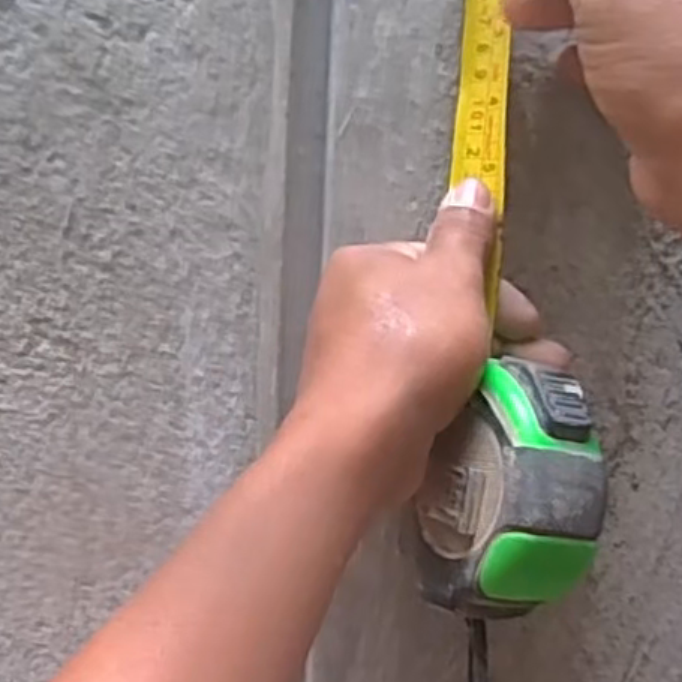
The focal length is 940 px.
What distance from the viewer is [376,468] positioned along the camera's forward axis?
287 mm

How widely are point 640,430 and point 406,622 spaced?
0.429 feet

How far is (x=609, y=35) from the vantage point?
0.29 metres

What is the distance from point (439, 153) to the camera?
389mm

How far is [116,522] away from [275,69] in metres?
0.19

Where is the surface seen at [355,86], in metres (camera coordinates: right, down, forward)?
(0.006, -0.099, 0.383)

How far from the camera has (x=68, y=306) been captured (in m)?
0.38

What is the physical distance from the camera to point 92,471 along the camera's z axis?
381mm

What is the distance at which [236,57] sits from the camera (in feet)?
1.24

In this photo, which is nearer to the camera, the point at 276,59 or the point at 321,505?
the point at 321,505

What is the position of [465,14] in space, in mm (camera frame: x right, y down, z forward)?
(49, -126, 385)

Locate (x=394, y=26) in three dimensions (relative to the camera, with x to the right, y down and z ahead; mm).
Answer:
(21, -121, 383)

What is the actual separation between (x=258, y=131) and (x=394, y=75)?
0.191 ft

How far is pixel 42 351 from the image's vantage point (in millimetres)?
377

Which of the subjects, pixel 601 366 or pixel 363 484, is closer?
pixel 363 484

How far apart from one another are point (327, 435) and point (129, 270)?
0.451 ft

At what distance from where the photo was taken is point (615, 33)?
286 mm

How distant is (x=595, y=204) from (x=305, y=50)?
0.13 meters

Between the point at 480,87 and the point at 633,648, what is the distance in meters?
0.25

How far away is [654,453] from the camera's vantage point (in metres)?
0.40
